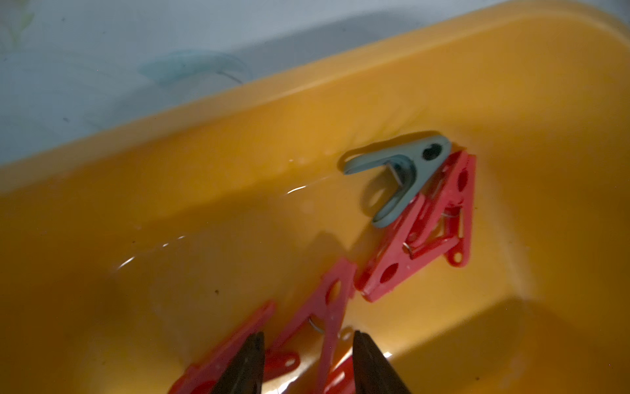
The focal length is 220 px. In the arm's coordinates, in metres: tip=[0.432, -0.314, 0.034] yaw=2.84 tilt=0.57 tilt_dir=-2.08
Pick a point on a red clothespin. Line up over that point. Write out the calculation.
Red clothespin: at (403, 255)
Going straight down, the gripper lands at: (305, 321)
Error right in the picture ≈ 0.048 m
Error up in the picture ≈ 0.031 m
Picture right, in the arm's axes = (cos(yaw), sin(yaw)) = (cos(2.84), sin(2.84)) = (-0.955, 0.297)
Picture up, in the arm's axes = (-sin(yaw), cos(yaw)) = (-0.297, -0.955)
Move = error right × picture right + error up × picture up = 0.048 × (-0.955, 0.297) + 0.031 × (-0.297, -0.955) = (-0.055, -0.015) m
Target = tip + move = (0.432, -0.314) + (-0.055, -0.015) = (0.377, -0.329) m
Length of the move = √((-0.055)² + (-0.015)²) = 0.057 m
Lined up before the move (within 0.02 m)? 0.057 ≥ 0.02, so no
